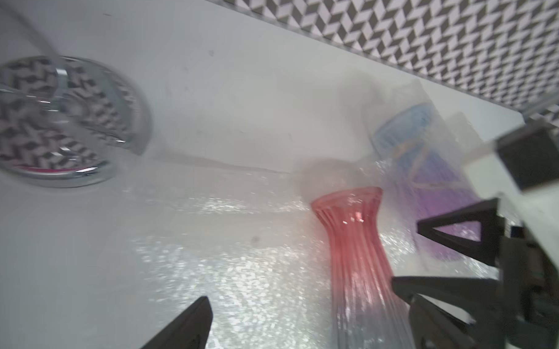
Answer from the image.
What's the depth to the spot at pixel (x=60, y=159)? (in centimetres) Approximately 24.5 cm.
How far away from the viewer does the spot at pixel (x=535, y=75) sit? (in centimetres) Approximately 51.0 cm.
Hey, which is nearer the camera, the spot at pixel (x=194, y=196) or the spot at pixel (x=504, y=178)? The spot at pixel (x=504, y=178).
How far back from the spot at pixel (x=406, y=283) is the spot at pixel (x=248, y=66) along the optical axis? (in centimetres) Approximately 19.8 cm.
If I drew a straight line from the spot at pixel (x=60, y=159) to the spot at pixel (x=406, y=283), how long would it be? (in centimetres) Approximately 37.8 cm.
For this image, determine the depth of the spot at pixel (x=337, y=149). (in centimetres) Approximately 36.5 cm.
